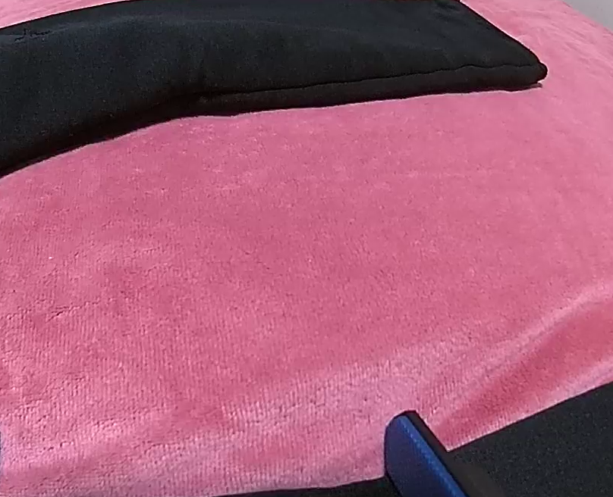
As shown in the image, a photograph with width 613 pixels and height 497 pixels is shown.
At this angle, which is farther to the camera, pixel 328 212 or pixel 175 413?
pixel 328 212

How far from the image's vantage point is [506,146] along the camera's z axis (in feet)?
0.700

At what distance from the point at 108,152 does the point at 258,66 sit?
74mm

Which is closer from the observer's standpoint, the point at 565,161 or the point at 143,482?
the point at 143,482

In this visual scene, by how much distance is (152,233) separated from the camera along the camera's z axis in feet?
0.445

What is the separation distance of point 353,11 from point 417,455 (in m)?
0.264

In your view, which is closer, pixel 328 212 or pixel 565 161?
pixel 328 212

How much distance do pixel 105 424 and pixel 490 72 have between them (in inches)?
10.47

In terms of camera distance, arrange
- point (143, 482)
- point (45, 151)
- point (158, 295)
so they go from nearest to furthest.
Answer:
point (143, 482), point (158, 295), point (45, 151)

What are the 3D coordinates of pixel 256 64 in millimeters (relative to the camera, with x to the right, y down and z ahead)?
(-18, -79, 189)

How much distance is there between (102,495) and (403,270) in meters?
0.104

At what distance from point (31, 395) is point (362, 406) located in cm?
7.9

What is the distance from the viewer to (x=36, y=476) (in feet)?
0.253

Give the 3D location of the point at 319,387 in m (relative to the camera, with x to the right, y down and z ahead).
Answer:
(0.004, 0.033, 0.110)

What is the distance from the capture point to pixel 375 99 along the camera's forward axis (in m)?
0.219

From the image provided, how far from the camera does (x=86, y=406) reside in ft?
0.303

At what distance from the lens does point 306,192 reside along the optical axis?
161mm

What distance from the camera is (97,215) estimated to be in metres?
0.138

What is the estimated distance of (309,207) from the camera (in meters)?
0.155

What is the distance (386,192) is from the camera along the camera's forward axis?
0.551ft

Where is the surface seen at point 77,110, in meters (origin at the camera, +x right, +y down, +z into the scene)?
(-0.083, -0.054, 0.155)

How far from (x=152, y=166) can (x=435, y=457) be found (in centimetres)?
13.2

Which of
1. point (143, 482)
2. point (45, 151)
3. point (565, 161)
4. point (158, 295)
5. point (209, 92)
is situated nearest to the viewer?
point (143, 482)
